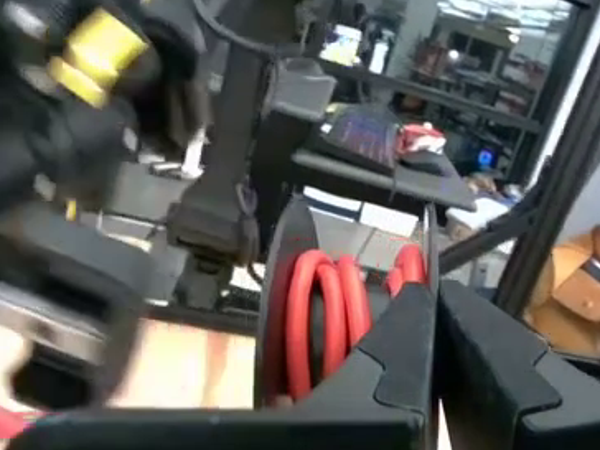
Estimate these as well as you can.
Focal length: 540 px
I need to know which of the surface at (165,93) and the surface at (435,25) is farther from the camera.
surface at (435,25)
I need to know which of the surface at (282,177) and the surface at (244,358) is farther from the camera.
surface at (282,177)
I need to know which of the surface at (170,391) and the surface at (289,310) is farther from the camera.
surface at (170,391)
Next, the distance between the surface at (289,310) and the surface at (282,177). Use cm.
87.1
What's the z-distance of the surface at (376,140) from the camera (cm)?
111.6
Please determine how far apart the surface at (165,93) and the surface at (376,140) are. Use cm.
88.5
